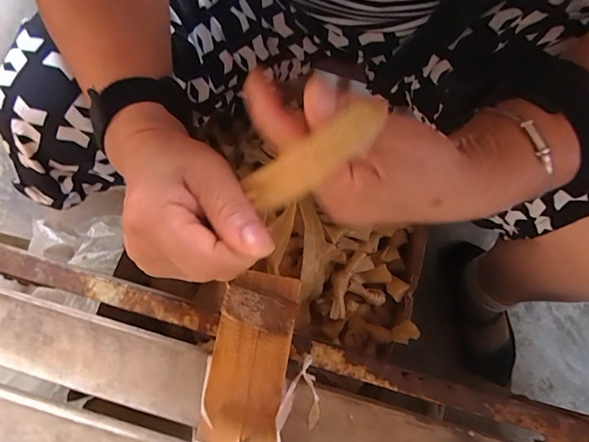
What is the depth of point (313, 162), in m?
0.199
